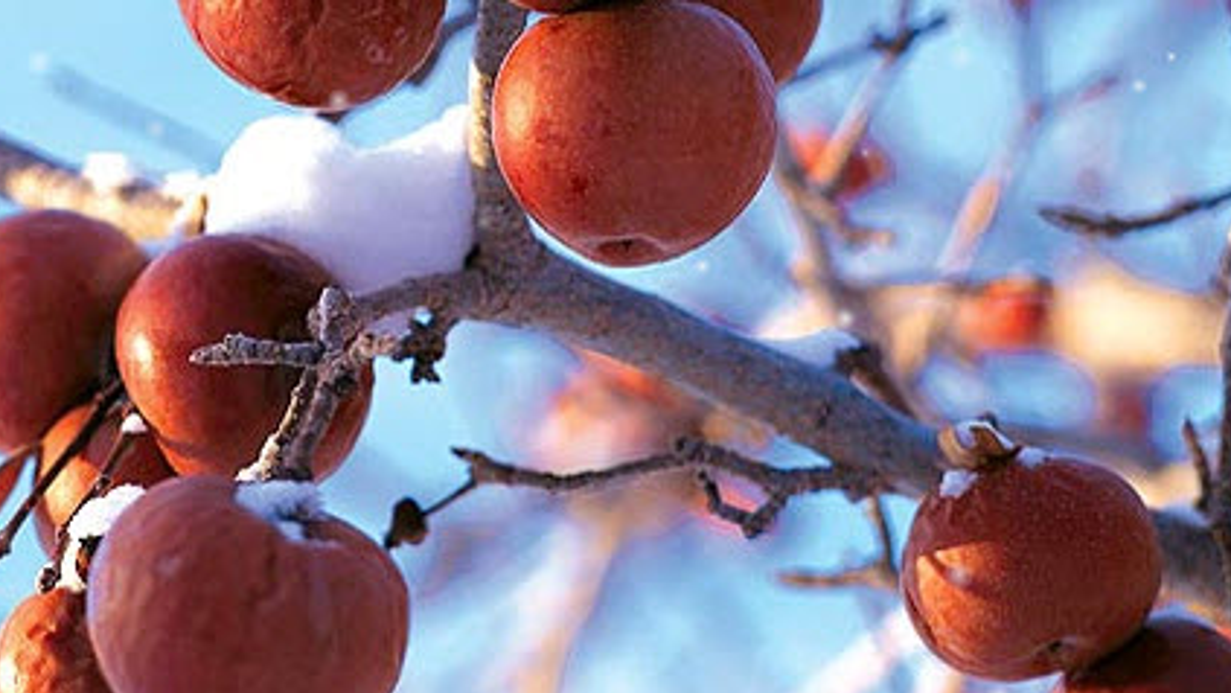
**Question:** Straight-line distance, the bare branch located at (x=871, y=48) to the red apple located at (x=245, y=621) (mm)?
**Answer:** 422 mm

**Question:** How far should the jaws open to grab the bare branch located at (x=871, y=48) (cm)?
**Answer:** 0.6 cm

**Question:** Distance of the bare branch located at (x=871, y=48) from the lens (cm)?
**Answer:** 80.9 cm

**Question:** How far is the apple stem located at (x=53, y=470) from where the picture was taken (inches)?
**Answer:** 22.0 in

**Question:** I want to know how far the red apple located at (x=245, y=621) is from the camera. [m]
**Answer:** 0.451 m

